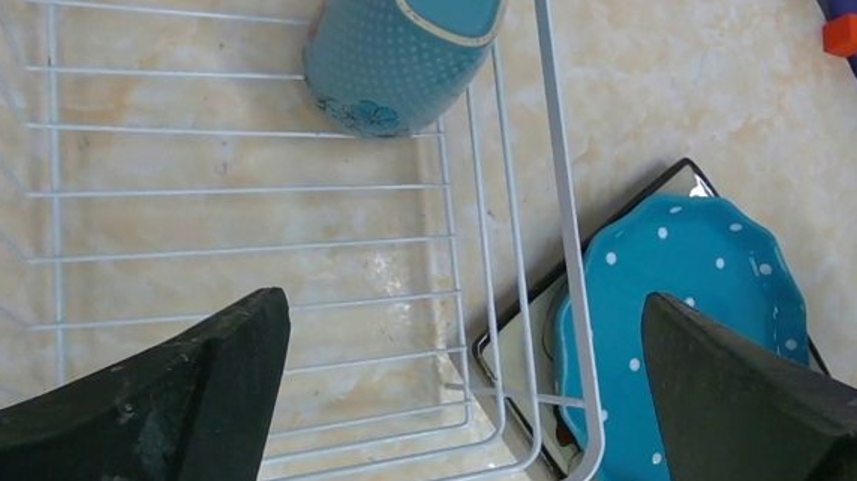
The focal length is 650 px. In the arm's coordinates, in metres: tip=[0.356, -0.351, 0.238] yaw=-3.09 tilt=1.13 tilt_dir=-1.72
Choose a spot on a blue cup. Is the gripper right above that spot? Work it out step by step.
Blue cup: pixel (403, 30)
Going straight down, the gripper lands at: (303, 346)
Gap right in the image ≈ 0.011 m
Gap up in the image ≈ 0.120 m
Image right, in the arm's axes = (cos(yaw), sin(yaw)) = (cos(-3.09), sin(-3.09)) = (-0.999, -0.052)
Image up, in the arm's axes = (-sin(yaw), cos(yaw)) = (0.052, -0.999)
Move = gap right × image right + gap up × image up = 0.011 × (-0.999, -0.052) + 0.120 × (0.052, -0.999) = (-0.005, -0.120) m
New position = tip + move = (0.356, -0.351) + (-0.005, -0.120) = (0.351, -0.471) m
Length of the move = √((-0.005)² + (-0.120)²) = 0.120 m
Lined up (within 0.02 m)? 0.120 ≥ 0.02, so no
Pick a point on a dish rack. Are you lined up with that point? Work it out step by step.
Dish rack: pixel (86, 170)
Going straight down, the gripper lands at: (303, 346)
Gap right in the image ≈ -0.112 m
Gap up in the image ≈ 0.084 m
Image right, in the arm's axes = (cos(yaw), sin(yaw)) = (cos(-3.09), sin(-3.09)) = (-0.999, -0.052)
Image up, in the arm's axes = (-sin(yaw), cos(yaw)) = (0.052, -0.999)
Move = gap right × image right + gap up × image up = -0.112 × (-0.999, -0.052) + 0.084 × (0.052, -0.999) = (0.116, -0.078) m
New position = tip + move = (0.356, -0.351) + (0.116, -0.078) = (0.472, -0.429) m
Length of the move = √(0.116² + (-0.078)²) = 0.140 m
Lined up (within 0.02 m)? 0.140 ≥ 0.02, so no
